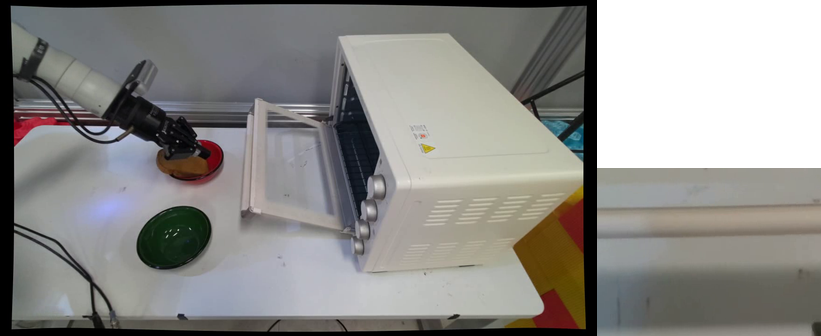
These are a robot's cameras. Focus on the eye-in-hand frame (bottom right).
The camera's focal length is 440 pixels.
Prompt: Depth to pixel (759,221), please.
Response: 27 cm.

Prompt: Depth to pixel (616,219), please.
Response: 28 cm.

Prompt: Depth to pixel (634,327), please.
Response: 39 cm.

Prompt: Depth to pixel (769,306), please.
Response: 39 cm.

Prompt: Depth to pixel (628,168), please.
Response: 47 cm.

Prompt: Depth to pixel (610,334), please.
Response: 39 cm.

